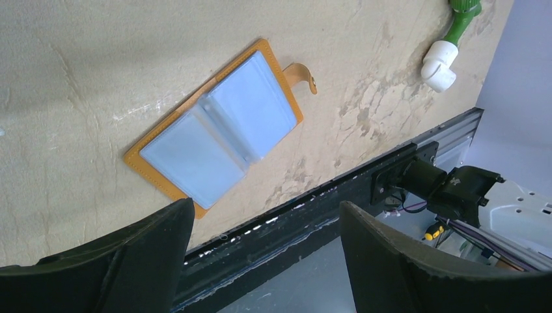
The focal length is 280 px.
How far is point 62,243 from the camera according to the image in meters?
0.223

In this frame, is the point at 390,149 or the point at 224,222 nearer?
the point at 224,222

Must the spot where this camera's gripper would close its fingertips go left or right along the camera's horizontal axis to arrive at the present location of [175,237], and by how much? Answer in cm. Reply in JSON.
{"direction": "left", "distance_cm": 3.7}

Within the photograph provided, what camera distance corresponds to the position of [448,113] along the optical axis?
22.20 inches

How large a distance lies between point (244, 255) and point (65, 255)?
30.3 centimetres

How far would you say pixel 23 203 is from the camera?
195mm

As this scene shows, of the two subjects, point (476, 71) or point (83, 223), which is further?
point (476, 71)

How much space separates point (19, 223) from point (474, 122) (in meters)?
0.800

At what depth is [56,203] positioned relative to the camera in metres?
0.208

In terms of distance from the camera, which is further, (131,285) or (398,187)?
(398,187)

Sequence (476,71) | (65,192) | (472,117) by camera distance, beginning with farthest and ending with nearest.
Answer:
(472,117) > (476,71) > (65,192)

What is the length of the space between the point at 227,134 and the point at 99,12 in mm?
129

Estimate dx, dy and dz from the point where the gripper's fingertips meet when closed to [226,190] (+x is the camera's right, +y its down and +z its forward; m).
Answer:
(-0.047, 0.008, 0.140)

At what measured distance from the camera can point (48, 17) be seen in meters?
0.163

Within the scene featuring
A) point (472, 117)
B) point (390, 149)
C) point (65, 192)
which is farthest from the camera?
point (472, 117)

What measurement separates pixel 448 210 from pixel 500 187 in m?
0.076

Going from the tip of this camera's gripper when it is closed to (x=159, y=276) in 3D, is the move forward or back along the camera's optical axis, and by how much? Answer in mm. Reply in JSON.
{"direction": "back", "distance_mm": 44}

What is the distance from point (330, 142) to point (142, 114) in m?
0.234

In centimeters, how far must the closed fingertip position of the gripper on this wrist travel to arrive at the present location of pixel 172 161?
12.8

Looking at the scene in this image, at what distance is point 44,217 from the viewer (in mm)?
207

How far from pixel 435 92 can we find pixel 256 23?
1.274 ft

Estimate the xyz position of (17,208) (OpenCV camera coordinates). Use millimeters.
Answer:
(-185, 35, 195)

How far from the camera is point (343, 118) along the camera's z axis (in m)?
0.368

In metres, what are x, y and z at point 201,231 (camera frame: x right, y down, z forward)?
(-0.087, 0.079, 0.306)

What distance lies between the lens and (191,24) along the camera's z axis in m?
0.211

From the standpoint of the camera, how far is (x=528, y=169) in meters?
0.611

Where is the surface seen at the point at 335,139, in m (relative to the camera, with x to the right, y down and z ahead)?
(0.074, -0.026, 0.379)
